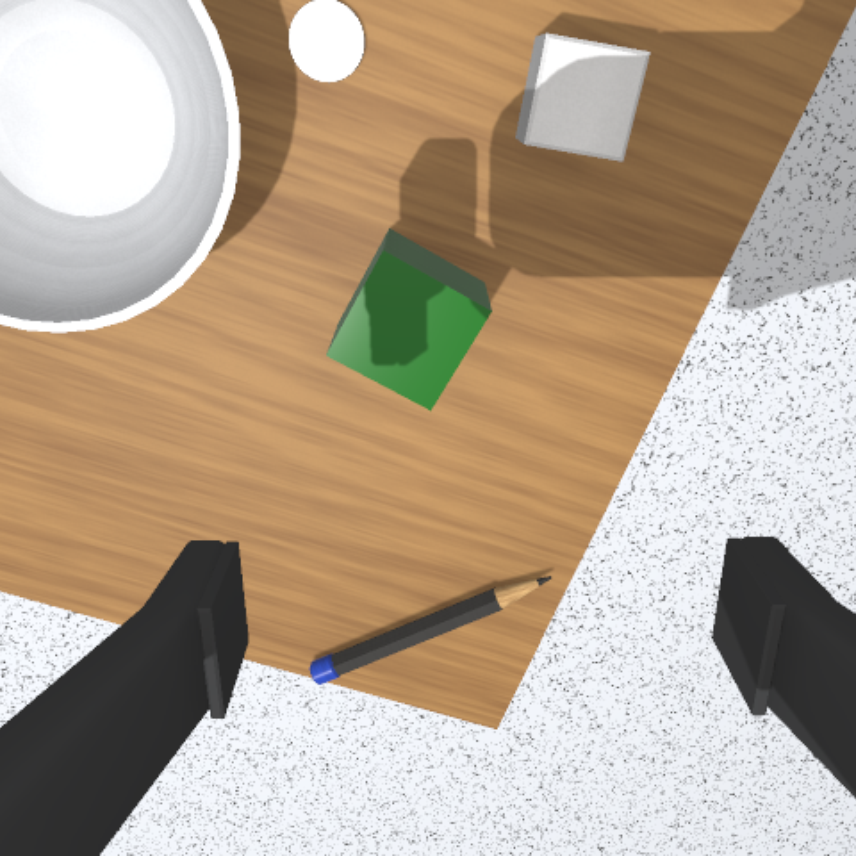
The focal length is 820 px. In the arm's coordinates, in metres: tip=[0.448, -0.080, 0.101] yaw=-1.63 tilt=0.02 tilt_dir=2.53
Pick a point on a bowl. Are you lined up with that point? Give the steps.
Bowl: pixel (43, 152)
Spot straight below the gripper: (459, 355)
Gap right in the picture ~ -0.127 m
Gap up in the picture ~ 0.068 m
Picture right, in the arm's axes = (cos(yaw), sin(yaw)) = (cos(-1.63), sin(-1.63)) = (-0.059, -0.998)
Picture up, in the arm's axes = (-sin(yaw), cos(yaw)) = (0.998, -0.059)
Move = gap right * picture right + gap up * picture up = -0.127 * (-0.059, -0.998) + 0.068 * (0.998, -0.059) = (0.075, 0.123) m
Goal = tip + move = (0.448, -0.080) + (0.075, 0.123) = (0.523, 0.043) m
Length of the move = sqrt(0.075**2 + 0.123**2) = 0.144 m
Lined up (within 0.02 m)? 0.144 >= 0.02, so no
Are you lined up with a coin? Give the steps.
Coin: pixel (327, 40)
Spot straight below the gripper: (459, 355)
Gap right in the picture ~ -0.039 m
Gap up in the picture ~ 0.098 m
Picture right, in the arm's axes = (cos(yaw), sin(yaw)) = (cos(-1.63), sin(-1.63)) = (-0.059, -0.998)
Picture up, in the arm's axes = (-sin(yaw), cos(yaw)) = (0.998, -0.059)
Move = gap right * picture right + gap up * picture up = -0.039 * (-0.059, -0.998) + 0.098 * (0.998, -0.059) = (0.100, 0.033) m
Goal = tip + move = (0.448, -0.080) + (0.100, 0.033) = (0.548, -0.047) m
Length of the move = sqrt(0.100**2 + 0.033**2) = 0.105 m
Lined up (within 0.02 m)? 0.105 >= 0.02, so no
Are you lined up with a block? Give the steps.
Block: pixel (411, 320)
Spot straight below the gripper: (459, 355)
Gap right in the picture ~ -0.015 m
Gap up in the picture ~ 0.023 m
Picture right, in the arm's axes = (cos(yaw), sin(yaw)) = (cos(-1.63), sin(-1.63)) = (-0.059, -0.998)
Picture up, in the arm's axes = (-sin(yaw), cos(yaw)) = (0.998, -0.059)
Move = gap right * picture right + gap up * picture up = -0.015 * (-0.059, -0.998) + 0.023 * (0.998, -0.059) = (0.024, 0.014) m
Goal = tip + move = (0.448, -0.080) + (0.024, 0.014) = (0.472, -0.066) m
Length of the move = sqrt(0.024**2 + 0.014**2) = 0.028 m
Lined up (within 0.02 m)? 0.028 >= 0.02, so no
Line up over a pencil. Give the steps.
Pencil: pixel (419, 630)
Spot straight below the gripper: (459, 355)
Gap right in the picture ~ -0.014 m
Gap up in the picture ~ -0.107 m
Picture right, in the arm's axes = (cos(yaw), sin(yaw)) = (cos(-1.63), sin(-1.63)) = (-0.059, -0.998)
Picture up, in the arm's axes = (-sin(yaw), cos(yaw)) = (0.998, -0.059)
Move = gap right * picture right + gap up * picture up = -0.014 * (-0.059, -0.998) + (-0.107) * (0.998, -0.059) = (-0.106, 0.020) m
Goal = tip + move = (0.448, -0.080) + (-0.106, 0.020) = (0.342, -0.060) m
Length of the move = sqrt((-0.106)**2 + 0.020**2) = 0.108 m
Already lined up (within 0.02 m)? 0.108 >= 0.02, so no
